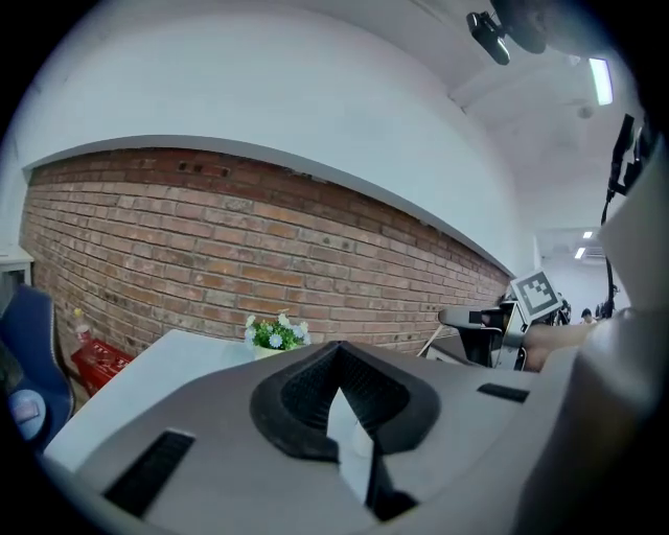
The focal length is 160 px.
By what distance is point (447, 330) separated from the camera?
0.93 meters

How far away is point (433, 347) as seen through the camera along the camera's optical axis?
80.1 cm

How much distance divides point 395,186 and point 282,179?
1.422 ft

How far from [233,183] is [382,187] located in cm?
54.5

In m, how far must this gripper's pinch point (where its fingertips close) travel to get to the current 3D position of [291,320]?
0.52

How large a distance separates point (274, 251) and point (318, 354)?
514 millimetres

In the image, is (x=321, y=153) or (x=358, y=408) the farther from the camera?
(x=321, y=153)

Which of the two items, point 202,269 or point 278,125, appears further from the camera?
point 202,269

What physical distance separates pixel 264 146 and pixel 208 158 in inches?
10.90

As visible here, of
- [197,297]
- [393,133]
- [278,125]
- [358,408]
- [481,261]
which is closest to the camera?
[358,408]

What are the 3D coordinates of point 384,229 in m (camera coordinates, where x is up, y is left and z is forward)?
(0.170, -0.232, 0.700)

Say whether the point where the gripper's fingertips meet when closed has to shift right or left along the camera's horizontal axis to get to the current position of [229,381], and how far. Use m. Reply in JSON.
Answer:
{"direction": "left", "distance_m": 0.055}

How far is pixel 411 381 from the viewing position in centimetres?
5.6

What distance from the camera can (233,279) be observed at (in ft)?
1.65

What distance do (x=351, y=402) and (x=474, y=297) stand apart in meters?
1.52

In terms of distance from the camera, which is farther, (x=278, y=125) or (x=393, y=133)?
(x=393, y=133)

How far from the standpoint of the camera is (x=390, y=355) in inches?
3.35

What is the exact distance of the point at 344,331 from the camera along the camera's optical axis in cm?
65.6

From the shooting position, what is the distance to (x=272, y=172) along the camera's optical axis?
0.53m

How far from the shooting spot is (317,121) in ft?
1.42

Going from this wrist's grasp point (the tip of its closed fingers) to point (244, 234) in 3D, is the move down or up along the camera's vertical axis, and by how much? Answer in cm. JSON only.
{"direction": "up", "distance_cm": 16.5}

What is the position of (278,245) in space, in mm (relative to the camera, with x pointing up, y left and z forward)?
(76, 201, 552)

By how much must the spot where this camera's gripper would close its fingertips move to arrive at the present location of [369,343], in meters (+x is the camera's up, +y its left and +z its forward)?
(-0.319, -0.163, 0.594)

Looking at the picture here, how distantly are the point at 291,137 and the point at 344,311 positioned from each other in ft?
2.22

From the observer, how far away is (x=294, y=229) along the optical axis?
568 mm

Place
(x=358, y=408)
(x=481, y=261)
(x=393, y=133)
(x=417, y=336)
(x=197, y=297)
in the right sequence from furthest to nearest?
(x=481, y=261) → (x=417, y=336) → (x=393, y=133) → (x=197, y=297) → (x=358, y=408)

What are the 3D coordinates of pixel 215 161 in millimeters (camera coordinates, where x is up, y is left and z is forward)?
(396, 446, 447)
